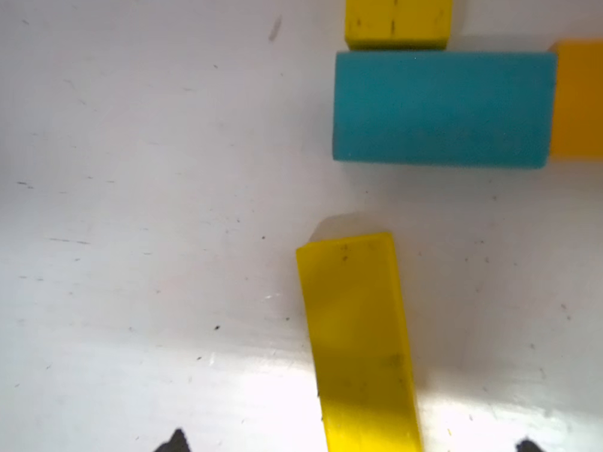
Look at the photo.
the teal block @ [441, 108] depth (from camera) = 0.11 m
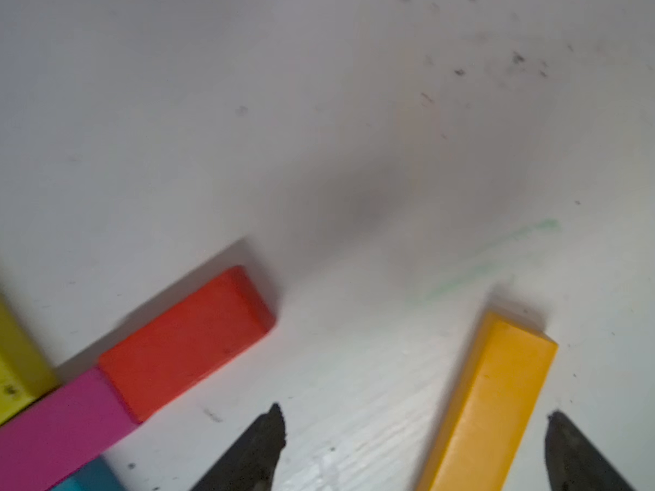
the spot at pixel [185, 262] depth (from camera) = 0.17 m
